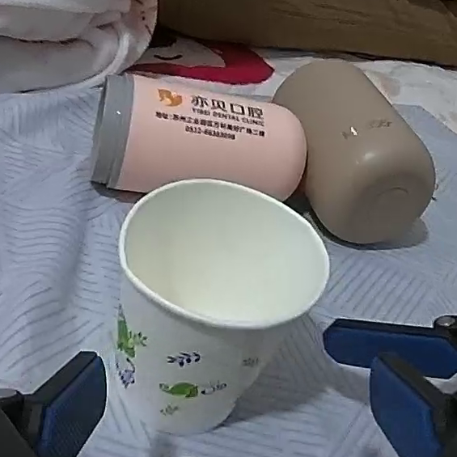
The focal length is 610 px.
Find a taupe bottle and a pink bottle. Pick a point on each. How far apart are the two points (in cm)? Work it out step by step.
Taupe bottle: at (362, 161), depth ≈ 31.1 cm
Pink bottle: at (200, 137), depth ≈ 30.0 cm
Gap across the image ≈ 8.5 cm
Depth gap = 31.1 − 30.0 = 1.1 cm
Distance = √(gap across the image² + depth gap²) = √(8.5² + 1.1²) = 8.6 cm
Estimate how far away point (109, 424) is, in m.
0.22
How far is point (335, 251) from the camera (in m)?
0.34
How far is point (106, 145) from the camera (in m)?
0.29
